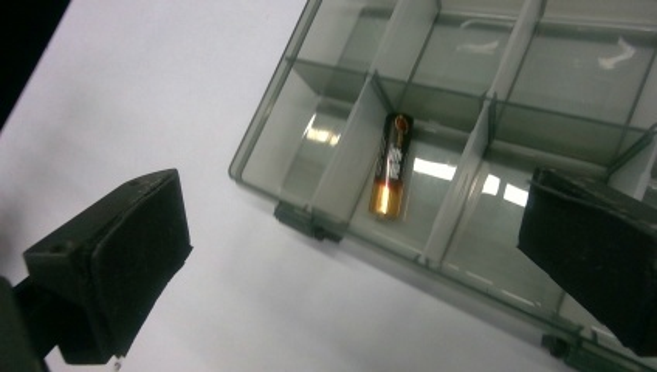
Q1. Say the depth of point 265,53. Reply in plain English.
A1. The z-distance from the camera to point 265,53 is 0.227 m.

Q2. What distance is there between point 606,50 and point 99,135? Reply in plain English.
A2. Point 99,135 lies at a distance from point 606,50 of about 0.343 m.

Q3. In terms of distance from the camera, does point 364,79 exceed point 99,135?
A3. Nope.

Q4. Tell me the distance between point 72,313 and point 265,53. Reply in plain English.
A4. The Euclidean distance from point 72,313 to point 265,53 measures 0.205 m.

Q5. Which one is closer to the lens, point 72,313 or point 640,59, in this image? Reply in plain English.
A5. Of point 72,313 and point 640,59, the lower depth value goes to point 72,313.

